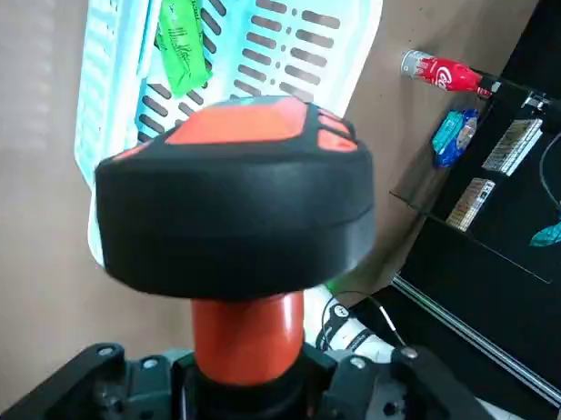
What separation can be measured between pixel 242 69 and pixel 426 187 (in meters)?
0.915

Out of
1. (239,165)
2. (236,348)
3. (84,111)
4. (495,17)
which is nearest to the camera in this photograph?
(239,165)

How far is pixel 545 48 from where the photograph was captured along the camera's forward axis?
1025mm

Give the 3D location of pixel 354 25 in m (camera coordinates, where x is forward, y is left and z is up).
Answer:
(0.370, -0.077, 0.193)

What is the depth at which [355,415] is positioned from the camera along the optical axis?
0.087m

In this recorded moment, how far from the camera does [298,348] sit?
106 mm

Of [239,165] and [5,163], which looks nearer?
[239,165]

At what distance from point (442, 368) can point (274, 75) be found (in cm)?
39.7

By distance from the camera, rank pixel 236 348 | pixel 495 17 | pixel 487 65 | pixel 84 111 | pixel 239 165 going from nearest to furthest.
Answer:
pixel 239 165 < pixel 236 348 < pixel 84 111 < pixel 495 17 < pixel 487 65

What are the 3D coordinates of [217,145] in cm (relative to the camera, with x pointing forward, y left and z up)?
(7.8, 1.4, 1.4)

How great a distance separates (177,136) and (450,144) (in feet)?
3.526

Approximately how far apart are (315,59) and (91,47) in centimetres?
22.6

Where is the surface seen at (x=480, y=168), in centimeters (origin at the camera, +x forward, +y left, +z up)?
(105.5, -60.6, 12.5)

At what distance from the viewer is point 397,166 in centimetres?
95.8

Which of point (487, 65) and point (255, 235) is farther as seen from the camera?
point (487, 65)

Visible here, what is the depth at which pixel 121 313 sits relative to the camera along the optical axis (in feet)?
1.825

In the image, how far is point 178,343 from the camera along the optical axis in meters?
0.694

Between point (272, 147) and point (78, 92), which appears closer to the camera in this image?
point (272, 147)

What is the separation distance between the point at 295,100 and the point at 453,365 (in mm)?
1451

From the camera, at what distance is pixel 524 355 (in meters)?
1.148

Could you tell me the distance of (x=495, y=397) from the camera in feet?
3.833

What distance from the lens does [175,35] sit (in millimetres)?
390

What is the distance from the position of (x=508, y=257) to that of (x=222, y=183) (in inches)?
46.38
